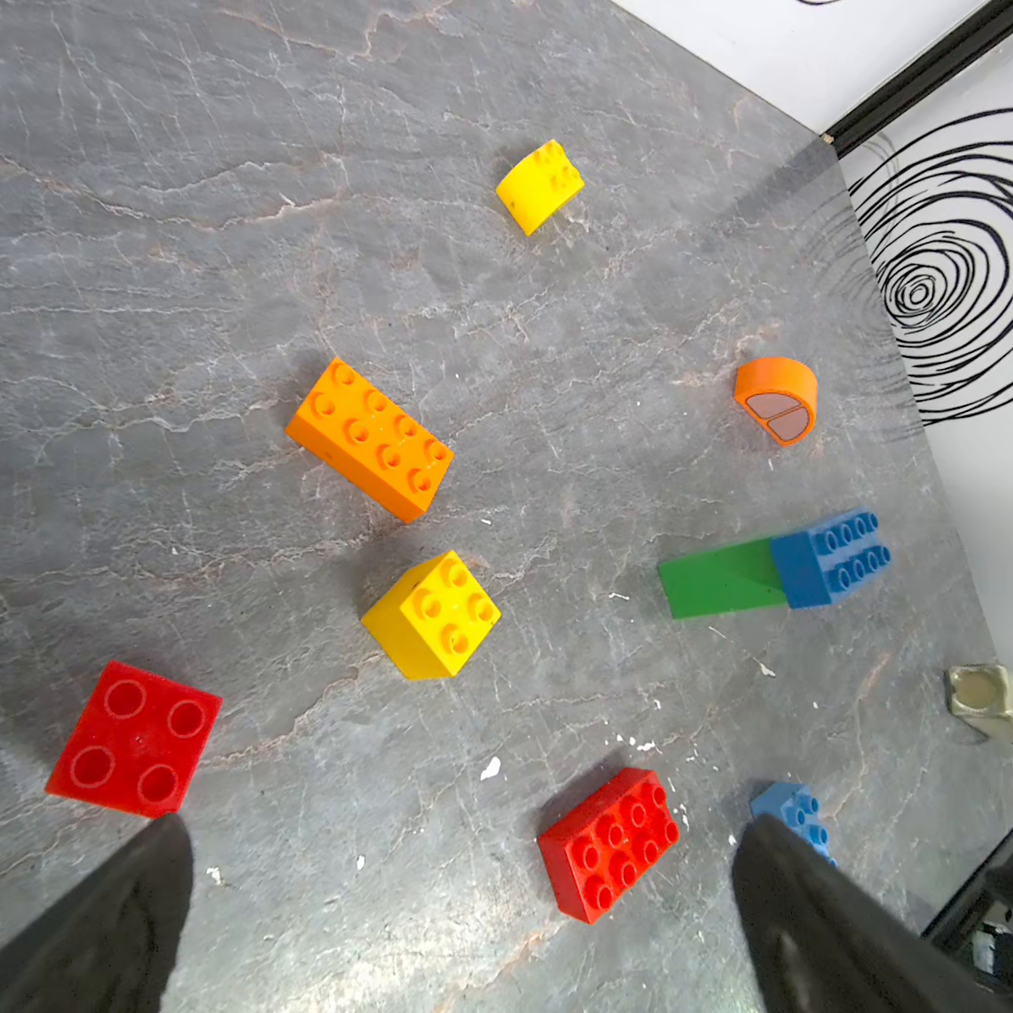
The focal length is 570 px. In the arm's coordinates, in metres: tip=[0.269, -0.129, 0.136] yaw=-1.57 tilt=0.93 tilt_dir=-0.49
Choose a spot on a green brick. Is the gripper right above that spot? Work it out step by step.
Green brick: at (718, 582)
Going straight down, the gripper lands at: (271, 772)
Offset right in the image ≈ 0.216 m
Offset up in the image ≈ 0.081 m
Image right, in the arm's axes = (cos(yaw), sin(yaw)) = (cos(-1.57), sin(-1.57)) = (0.001, -1.000)
Image up, in the arm's axes = (-sin(yaw), cos(yaw)) = (1.000, 0.001)
Move = offset right × image right + offset up × image up = 0.216 × (0.001, -1.000) + 0.081 × (1.000, 0.001) = (0.081, -0.216) m
Goal = tip + move = (0.269, -0.129) + (0.081, -0.216) = (0.350, -0.345) m
Length of the move = √(0.081² + (-0.216)²) = 0.231 m
Lined up (within 0.02 m)? 0.231 ≥ 0.02, so no
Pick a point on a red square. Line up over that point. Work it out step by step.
Red square: at (132, 754)
Going straight down, the gripper lands at: (271, 772)
Offset right in the image ≈ -0.046 m
Offset up in the image ≈ 0.009 m
Image right, in the arm's axes = (cos(yaw), sin(yaw)) = (cos(-1.57), sin(-1.57)) = (0.001, -1.000)
Image up, in the arm's axes = (-sin(yaw), cos(yaw)) = (1.000, 0.001)
Move = offset right × image right + offset up × image up = -0.046 × (0.001, -1.000) + 0.009 × (1.000, 0.001) = (0.009, 0.046) m
Goal = tip + move = (0.269, -0.129) + (0.009, 0.046) = (0.278, -0.083) m
Length of the move = √(0.009² + 0.046²) = 0.047 m
Lined up before the move (within 0.02 m)? 0.047 ≥ 0.02, so no
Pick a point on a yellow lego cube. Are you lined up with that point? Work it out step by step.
Yellow lego cube: at (436, 614)
Going straight down, the gripper lands at: (271, 772)
Offset right in the image ≈ 0.042 m
Offset up in the image ≈ 0.050 m
Image right, in the arm's axes = (cos(yaw), sin(yaw)) = (cos(-1.57), sin(-1.57)) = (0.001, -1.000)
Image up, in the arm's axes = (-sin(yaw), cos(yaw)) = (1.000, 0.001)
Move = offset right × image right + offset up × image up = 0.042 × (0.001, -1.000) + 0.050 × (1.000, 0.001) = (0.050, -0.042) m
Goal = tip + move = (0.269, -0.129) + (0.050, -0.042) = (0.319, -0.171) m
Length of the move = √(0.050² + (-0.042)²) = 0.065 m
Lined up (within 0.02 m)? 0.065 ≥ 0.02, so no
